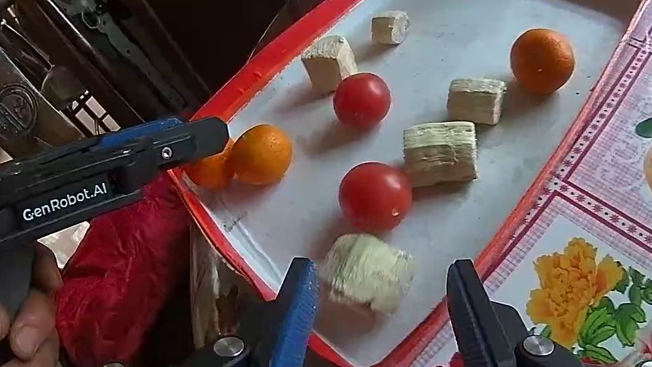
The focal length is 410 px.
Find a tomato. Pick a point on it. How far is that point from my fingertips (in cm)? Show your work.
Where the fingertips would meet: at (382, 276), depth ≈ 12.9 cm
Tomato: at (373, 191), depth ≈ 17.1 cm
Forward = object depth − fingertip depth = 17.1 − 12.9 = 4.2 cm
Right of the fingertips ≈ -0.3 cm
Down from the fingertips ≈ -2.5 cm
Straight-line distance = √(forward² + right² + down²) = √(4.2² + (-0.3)² + (-2.5)²) = 4.9 cm
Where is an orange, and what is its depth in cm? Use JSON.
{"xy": [541, 55], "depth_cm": 19.0}
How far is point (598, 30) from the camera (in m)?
0.224
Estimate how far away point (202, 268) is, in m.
0.221
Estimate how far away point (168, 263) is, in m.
0.515
